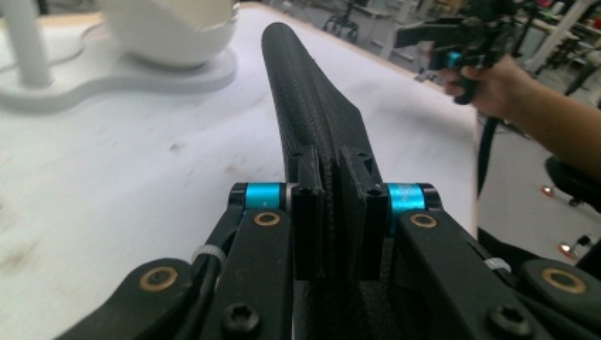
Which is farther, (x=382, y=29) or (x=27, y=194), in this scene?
(x=382, y=29)

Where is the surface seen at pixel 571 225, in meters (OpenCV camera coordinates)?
(1.601, 0.329, 1.802)

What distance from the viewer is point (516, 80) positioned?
38.7cm

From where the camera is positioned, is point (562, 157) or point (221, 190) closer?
point (221, 190)

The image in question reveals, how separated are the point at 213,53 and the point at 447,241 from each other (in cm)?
32.9

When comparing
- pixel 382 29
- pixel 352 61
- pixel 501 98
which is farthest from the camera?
pixel 382 29

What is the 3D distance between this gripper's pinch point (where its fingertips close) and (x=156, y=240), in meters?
0.131

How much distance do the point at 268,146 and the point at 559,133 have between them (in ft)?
1.274

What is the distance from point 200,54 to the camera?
32.3cm

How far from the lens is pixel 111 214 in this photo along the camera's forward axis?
0.643ft

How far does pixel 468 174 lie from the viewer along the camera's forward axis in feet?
1.242

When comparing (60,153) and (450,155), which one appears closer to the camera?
(60,153)

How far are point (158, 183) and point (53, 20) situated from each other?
308 mm

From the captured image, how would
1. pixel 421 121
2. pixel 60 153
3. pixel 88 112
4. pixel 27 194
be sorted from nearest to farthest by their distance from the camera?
1. pixel 27 194
2. pixel 60 153
3. pixel 88 112
4. pixel 421 121

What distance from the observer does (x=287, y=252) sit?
6.4 cm

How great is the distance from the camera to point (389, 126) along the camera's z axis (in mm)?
416

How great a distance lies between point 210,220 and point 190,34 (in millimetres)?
190

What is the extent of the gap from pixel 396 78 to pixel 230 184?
0.464m

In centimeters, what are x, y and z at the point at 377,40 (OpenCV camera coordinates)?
(84.8, -143.1, 337.7)

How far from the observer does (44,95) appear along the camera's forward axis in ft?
0.801

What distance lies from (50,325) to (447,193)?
0.337 metres

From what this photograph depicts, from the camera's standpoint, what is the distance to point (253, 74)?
42.0 cm

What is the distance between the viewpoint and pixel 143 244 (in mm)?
187

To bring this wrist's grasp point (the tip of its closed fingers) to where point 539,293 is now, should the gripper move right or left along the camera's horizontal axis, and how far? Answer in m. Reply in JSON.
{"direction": "right", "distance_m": 0.033}

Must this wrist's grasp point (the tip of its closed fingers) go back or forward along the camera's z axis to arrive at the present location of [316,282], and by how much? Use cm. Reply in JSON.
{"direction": "back", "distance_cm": 1.9}

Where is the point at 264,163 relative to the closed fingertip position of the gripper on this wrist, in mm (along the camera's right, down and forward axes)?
(-43, -13, 166)

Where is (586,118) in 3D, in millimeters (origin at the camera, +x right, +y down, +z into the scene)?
(366, -67, 391)
